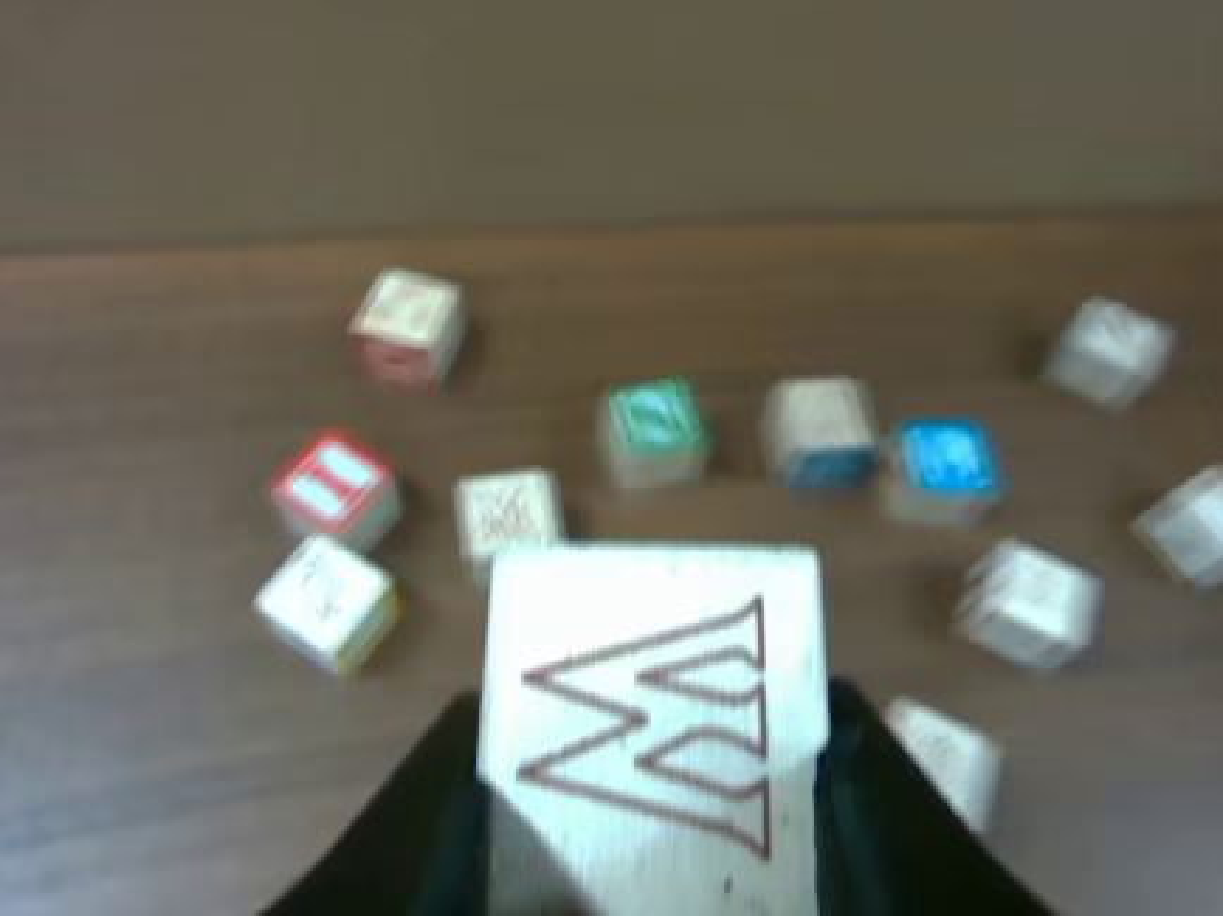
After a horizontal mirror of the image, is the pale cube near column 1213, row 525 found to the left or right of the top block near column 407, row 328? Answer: left
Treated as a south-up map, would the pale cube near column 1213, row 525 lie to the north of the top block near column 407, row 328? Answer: yes
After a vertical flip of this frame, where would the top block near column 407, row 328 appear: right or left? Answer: left
